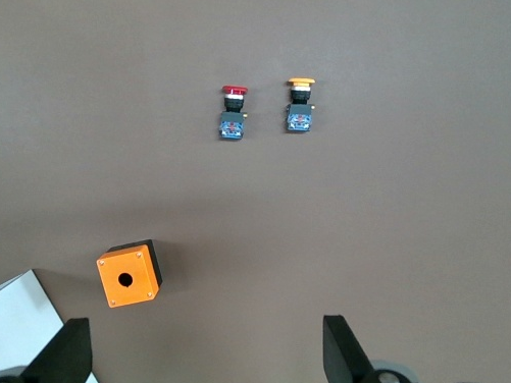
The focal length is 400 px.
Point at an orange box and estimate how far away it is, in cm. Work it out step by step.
Pixel: (130, 270)
Edge pixels: (102, 281), (158, 266)
Size in the image = sqrt((158 - 102)**2 + (281 - 266)**2) = 58 px
Physical size ~ 8.7 cm
Distance from the camera = focal length * physical size / size in the image = 400 * 8.7 / 58 = 60.0 cm
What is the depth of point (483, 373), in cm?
65.4
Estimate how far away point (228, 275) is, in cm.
64.6
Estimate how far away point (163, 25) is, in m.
0.594
